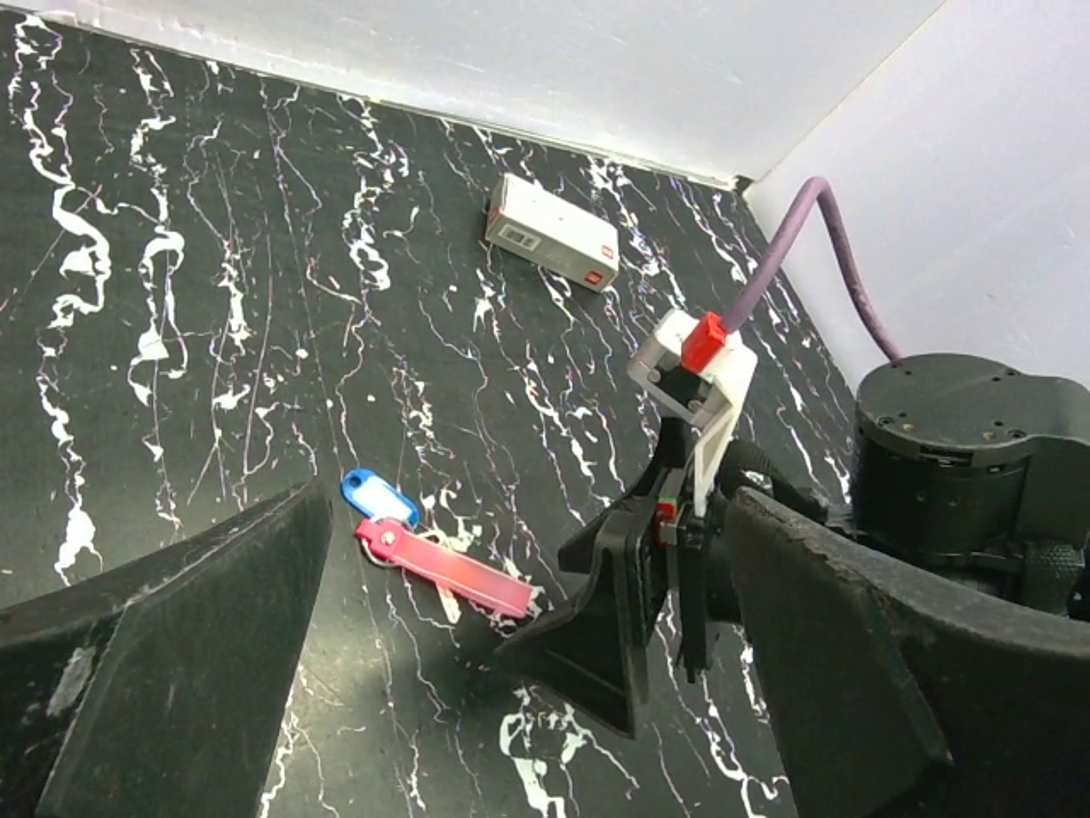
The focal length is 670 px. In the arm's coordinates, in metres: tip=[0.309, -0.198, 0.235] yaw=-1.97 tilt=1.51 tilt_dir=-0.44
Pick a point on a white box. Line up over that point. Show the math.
White box: at (542, 229)
Going straight down, the gripper lands at: (277, 697)
Offset right in the picture ≈ 0.118 m
Offset up in the picture ≈ 0.361 m
Picture right, in the arm's axes = (cos(yaw), sin(yaw)) = (cos(-1.97), sin(-1.97)) = (-0.389, -0.921)
Picture up, in the arm's axes = (-sin(yaw), cos(yaw)) = (0.921, -0.389)
Move = offset right × picture right + offset up × picture up = 0.118 × (-0.389, -0.921) + 0.361 × (0.921, -0.389) = (0.287, -0.249) m
New position = tip + move = (0.309, -0.198) + (0.287, -0.249) = (0.596, -0.447) m
Distance to move = √(0.287² + (-0.249)²) = 0.380 m
Lined up before moving (within 0.02 m)? 0.380 ≥ 0.02, so no
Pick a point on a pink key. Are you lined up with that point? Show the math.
Pink key: at (384, 537)
Going straight down, the gripper lands at: (277, 697)
Offset right in the picture ≈ 0.037 m
Offset up in the picture ≈ 0.087 m
Picture right, in the arm's axes = (cos(yaw), sin(yaw)) = (cos(-1.97), sin(-1.97)) = (-0.389, -0.921)
Picture up, in the arm's axes = (-sin(yaw), cos(yaw)) = (0.921, -0.389)
Move = offset right × picture right + offset up × picture up = 0.037 × (-0.389, -0.921) + 0.087 × (0.921, -0.389) = (0.066, -0.068) m
New position = tip + move = (0.309, -0.198) + (0.066, -0.068) = (0.375, -0.266) m
Distance to move = √(0.066² + (-0.068)²) = 0.095 m
Lined up (within 0.02 m)? 0.095 ≥ 0.02, so no
